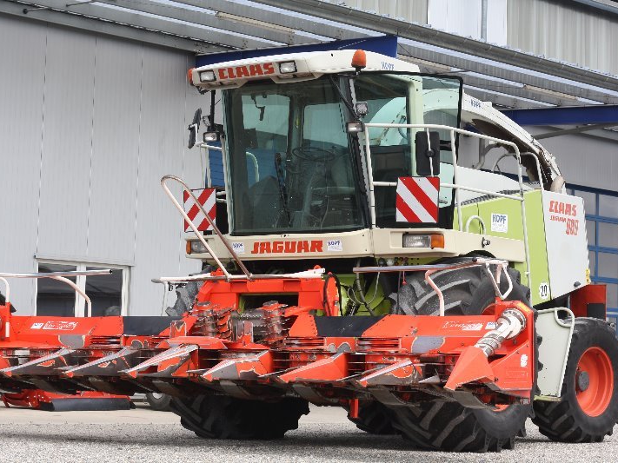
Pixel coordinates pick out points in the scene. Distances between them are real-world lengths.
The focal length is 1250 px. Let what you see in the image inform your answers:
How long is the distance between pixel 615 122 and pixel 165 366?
16652 mm

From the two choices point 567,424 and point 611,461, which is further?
point 567,424

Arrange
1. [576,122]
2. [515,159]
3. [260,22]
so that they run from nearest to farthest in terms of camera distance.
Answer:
[515,159], [260,22], [576,122]

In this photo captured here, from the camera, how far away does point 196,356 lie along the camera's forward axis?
9.87 meters

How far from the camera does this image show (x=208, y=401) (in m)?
11.4

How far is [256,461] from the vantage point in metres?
8.83

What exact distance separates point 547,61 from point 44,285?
9.43 meters

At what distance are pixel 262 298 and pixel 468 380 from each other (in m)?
3.03

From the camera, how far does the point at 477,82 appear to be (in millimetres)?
23202

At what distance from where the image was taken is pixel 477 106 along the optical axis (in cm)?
1369

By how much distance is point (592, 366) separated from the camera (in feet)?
41.1

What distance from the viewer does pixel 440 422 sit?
390 inches

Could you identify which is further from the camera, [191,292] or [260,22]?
[260,22]

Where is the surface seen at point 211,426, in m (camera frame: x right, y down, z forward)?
(-0.89, 1.78, 11.45)

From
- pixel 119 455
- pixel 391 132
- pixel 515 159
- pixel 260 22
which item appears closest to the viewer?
pixel 119 455

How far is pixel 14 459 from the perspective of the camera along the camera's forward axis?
8.69 m

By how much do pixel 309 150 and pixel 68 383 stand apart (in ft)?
9.79

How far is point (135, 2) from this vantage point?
18.7m

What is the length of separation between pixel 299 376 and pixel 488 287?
2.19 metres

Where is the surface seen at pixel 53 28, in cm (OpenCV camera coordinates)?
(-402, -320, 1970)

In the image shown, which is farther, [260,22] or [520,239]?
[260,22]

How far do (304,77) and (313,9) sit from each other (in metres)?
7.65

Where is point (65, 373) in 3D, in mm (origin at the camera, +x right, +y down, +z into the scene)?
(-1965, 1144, 10107)
